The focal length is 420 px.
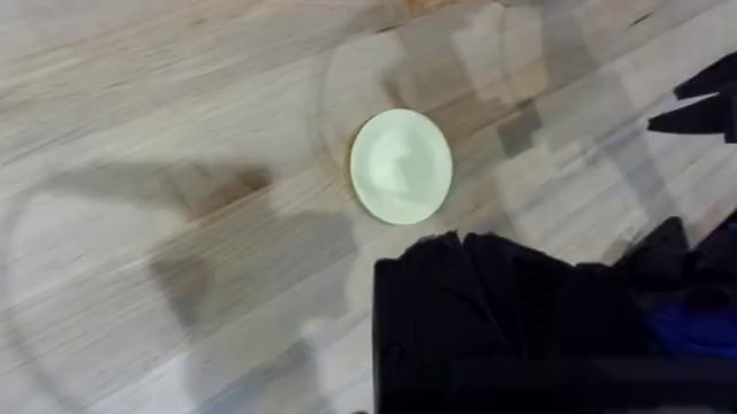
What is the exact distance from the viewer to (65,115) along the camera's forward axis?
0.310 m

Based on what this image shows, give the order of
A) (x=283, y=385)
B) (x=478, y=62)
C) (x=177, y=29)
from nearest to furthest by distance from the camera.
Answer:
(x=177, y=29)
(x=283, y=385)
(x=478, y=62)

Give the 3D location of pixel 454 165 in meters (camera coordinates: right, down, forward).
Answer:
(0.096, -0.050, 0.453)

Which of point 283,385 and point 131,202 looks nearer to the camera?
point 131,202

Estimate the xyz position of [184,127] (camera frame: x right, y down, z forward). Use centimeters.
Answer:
(-14.8, -6.9, 34.4)

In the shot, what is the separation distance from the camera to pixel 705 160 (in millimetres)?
646

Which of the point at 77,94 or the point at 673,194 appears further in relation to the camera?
the point at 673,194

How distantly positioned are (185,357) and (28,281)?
12.4 cm

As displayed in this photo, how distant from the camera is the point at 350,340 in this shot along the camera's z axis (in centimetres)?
40.1

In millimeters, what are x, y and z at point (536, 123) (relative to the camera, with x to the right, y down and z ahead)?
(204, -105, 502)

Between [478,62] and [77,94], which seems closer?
[77,94]

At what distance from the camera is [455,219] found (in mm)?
453

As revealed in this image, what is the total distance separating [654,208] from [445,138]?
0.364m

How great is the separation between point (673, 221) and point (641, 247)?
0.078 m

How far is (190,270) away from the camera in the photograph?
343 mm

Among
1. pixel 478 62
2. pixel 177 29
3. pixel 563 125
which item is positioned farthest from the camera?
pixel 563 125

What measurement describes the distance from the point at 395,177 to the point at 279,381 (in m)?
0.218

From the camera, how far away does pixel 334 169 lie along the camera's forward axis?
396mm

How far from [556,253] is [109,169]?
1.574 ft

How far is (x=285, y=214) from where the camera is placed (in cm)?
37.6

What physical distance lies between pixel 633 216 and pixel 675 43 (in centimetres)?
27.1

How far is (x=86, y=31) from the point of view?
0.317 meters

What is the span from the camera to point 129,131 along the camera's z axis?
0.327 m
